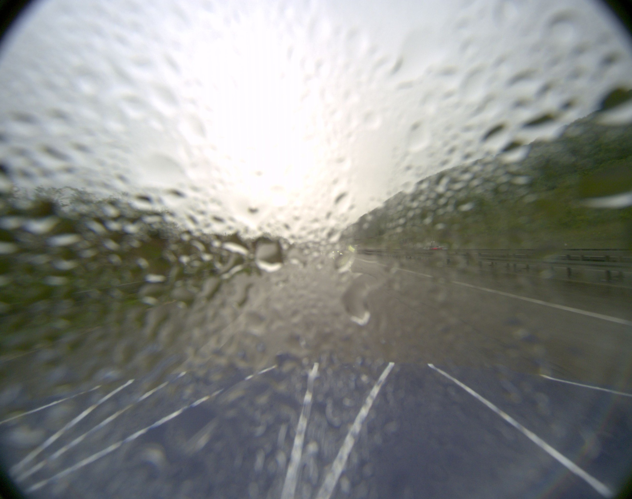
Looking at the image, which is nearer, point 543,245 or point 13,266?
point 13,266

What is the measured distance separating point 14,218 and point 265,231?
41697mm

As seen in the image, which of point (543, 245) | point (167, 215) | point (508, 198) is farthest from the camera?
point (508, 198)

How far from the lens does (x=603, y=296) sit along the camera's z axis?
8359 millimetres

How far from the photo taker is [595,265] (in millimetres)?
8396

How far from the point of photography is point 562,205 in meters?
42.4

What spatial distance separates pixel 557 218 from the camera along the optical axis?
119 ft

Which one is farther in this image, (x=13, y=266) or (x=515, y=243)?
(x=515, y=243)

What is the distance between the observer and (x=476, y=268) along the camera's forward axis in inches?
601

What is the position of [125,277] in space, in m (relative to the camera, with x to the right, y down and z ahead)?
(-9.10, 1.23, 10.54)

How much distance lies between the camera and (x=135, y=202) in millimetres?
17539

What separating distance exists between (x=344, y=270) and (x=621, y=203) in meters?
42.9

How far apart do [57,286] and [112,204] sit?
30.2 ft

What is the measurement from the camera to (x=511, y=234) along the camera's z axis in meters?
42.3

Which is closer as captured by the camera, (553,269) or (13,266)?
(13,266)

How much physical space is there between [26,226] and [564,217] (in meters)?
59.0

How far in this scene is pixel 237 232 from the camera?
51.1 metres

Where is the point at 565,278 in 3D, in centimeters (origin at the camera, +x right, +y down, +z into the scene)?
(1093, 119, 979)

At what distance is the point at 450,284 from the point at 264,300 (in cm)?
780

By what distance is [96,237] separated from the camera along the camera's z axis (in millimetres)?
12611

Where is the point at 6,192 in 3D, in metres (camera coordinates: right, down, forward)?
(-13.61, -2.59, 9.71)

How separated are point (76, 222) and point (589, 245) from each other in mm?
48856

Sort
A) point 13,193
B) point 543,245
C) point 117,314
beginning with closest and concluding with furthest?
point 117,314, point 13,193, point 543,245
